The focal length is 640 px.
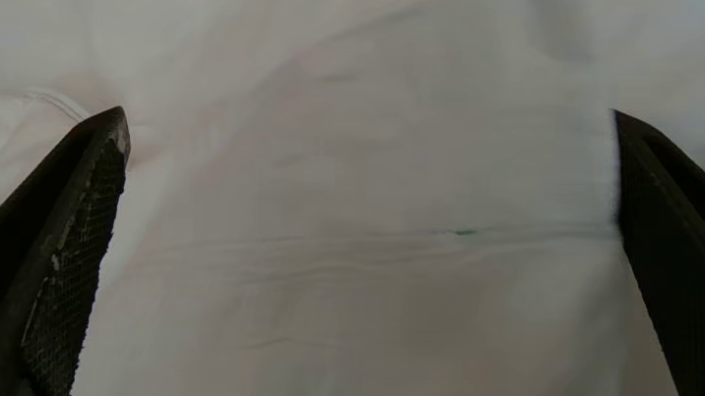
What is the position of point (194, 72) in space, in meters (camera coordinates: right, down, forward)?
(-0.077, -0.061, 0.308)

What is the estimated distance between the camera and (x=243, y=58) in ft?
0.97

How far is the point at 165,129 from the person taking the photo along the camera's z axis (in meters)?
0.31

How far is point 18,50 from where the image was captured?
371mm

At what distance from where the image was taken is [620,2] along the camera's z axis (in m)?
0.15

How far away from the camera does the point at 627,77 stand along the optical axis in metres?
0.15

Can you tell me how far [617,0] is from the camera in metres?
0.15

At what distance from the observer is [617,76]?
153mm

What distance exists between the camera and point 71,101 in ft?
1.12

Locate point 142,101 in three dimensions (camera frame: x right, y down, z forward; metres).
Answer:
(-0.107, -0.049, 0.318)

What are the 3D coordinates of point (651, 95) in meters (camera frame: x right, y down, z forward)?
(0.067, -0.024, 0.150)

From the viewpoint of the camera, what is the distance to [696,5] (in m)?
0.15
